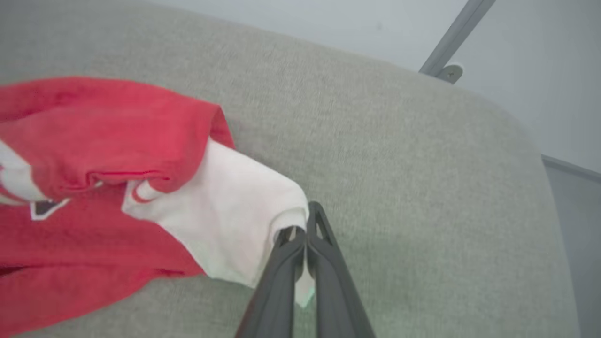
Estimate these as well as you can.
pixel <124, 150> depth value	0.13 m
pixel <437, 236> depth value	0.18 m
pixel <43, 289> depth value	0.12 m
